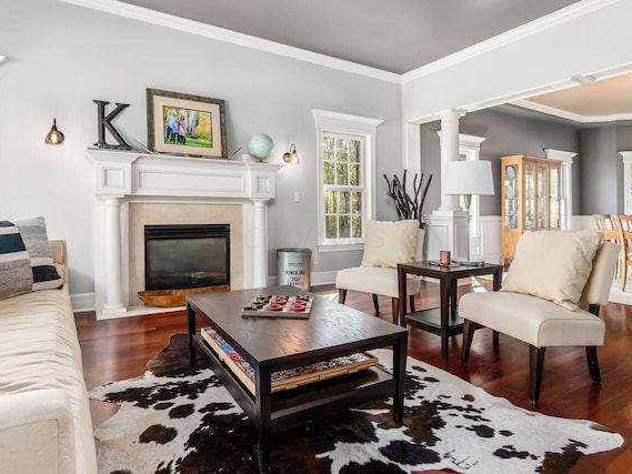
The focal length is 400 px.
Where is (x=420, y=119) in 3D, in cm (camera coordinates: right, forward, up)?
(145, 549, 163)

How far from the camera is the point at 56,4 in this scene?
3.46m

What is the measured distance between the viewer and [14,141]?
10.9ft

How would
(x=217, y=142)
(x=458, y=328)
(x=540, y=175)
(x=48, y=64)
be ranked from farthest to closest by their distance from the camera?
(x=540, y=175), (x=217, y=142), (x=48, y=64), (x=458, y=328)

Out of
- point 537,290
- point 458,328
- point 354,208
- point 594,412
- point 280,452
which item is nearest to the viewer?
point 280,452

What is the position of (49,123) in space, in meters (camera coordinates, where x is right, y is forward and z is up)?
(-2.32, 3.44, 0.99)

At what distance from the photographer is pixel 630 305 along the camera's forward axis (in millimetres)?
3878

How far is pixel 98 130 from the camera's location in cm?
361

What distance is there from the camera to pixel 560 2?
12.0ft

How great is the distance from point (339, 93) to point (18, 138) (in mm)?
3474

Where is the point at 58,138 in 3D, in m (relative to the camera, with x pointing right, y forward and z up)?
(-2.22, 3.39, 0.85)

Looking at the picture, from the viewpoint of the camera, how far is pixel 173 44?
399cm

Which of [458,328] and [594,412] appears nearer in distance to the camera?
[594,412]

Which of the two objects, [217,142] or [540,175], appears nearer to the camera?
[217,142]

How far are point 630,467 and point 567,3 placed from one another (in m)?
3.95

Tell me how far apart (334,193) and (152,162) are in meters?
2.33

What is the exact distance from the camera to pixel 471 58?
4715 millimetres

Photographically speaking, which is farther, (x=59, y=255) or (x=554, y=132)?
(x=554, y=132)

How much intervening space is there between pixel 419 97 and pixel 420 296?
113 inches

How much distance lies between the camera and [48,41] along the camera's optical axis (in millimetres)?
3432

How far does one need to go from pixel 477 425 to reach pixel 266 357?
3.23 ft

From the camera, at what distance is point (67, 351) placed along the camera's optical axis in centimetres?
142

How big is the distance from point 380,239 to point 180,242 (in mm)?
2021
